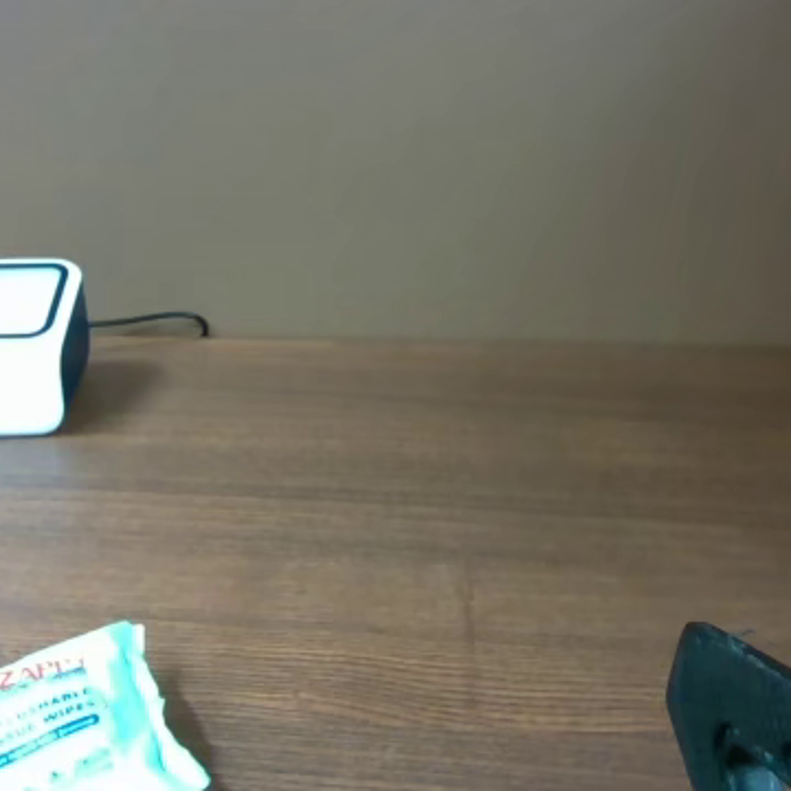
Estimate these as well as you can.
Along the approach direction, how far is the teal packet at (73, 734) past the fingertips (metres)?

The remaining forward travel before the fingers are even with the teal packet at (73, 734) is 0.102 meters.

Give me the side offset to the teal packet at (73, 734), measured from the fingertips. I need it in metres.

Measured left/right from the fingertips, the teal packet at (73, 734) sits 0.089 meters to the left.

For the hand to aim right at the teal packet at (73, 734), up or down according to its camera?

In the camera picture, the vertical way to aim at the teal packet at (73, 734) is down.

